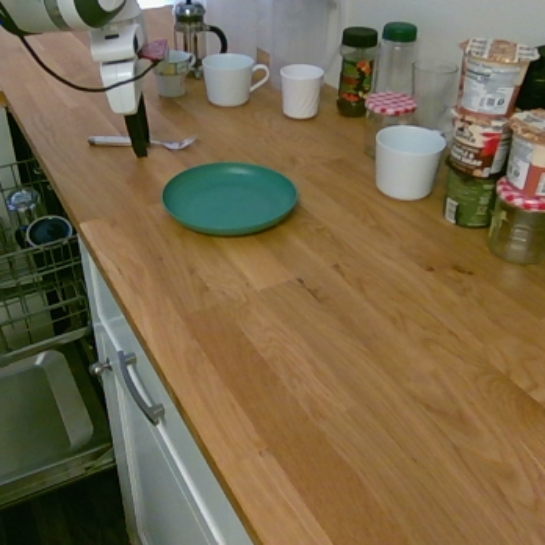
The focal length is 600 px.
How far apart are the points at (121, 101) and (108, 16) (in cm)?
12.3
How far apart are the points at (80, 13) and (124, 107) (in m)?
0.152
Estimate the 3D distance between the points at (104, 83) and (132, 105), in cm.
5.1
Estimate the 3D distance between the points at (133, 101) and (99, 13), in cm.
13.7
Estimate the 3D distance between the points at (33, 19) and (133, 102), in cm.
17.4
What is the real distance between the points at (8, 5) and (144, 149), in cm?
29.2
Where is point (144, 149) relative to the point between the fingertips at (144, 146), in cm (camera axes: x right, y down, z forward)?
0.8, 1.2, -4.9
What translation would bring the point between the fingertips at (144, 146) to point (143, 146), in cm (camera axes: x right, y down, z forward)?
0.6, 0.8, -5.3
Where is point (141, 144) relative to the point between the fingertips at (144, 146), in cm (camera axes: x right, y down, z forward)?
0.4, 0.5, -5.5
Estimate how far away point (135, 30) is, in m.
0.902
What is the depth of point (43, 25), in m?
0.832
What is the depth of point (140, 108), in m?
1.049
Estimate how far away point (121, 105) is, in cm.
90.1
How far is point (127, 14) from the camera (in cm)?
89.6
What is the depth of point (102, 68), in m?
0.884
